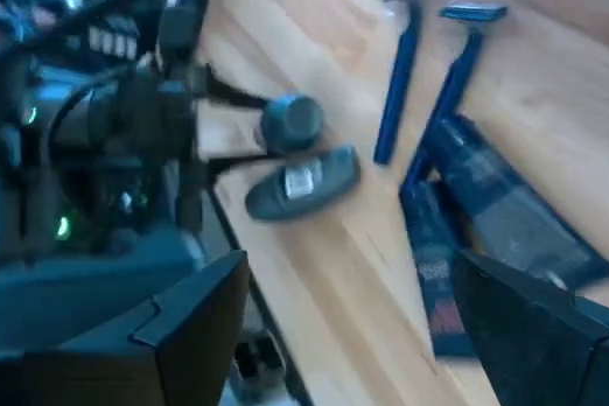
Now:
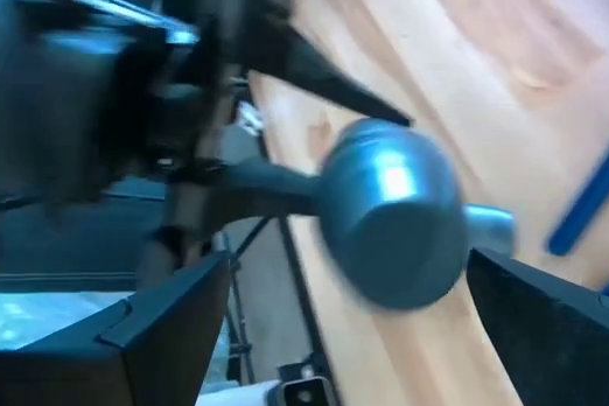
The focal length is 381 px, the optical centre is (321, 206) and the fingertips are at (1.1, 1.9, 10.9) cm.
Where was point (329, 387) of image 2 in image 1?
[274, 339]
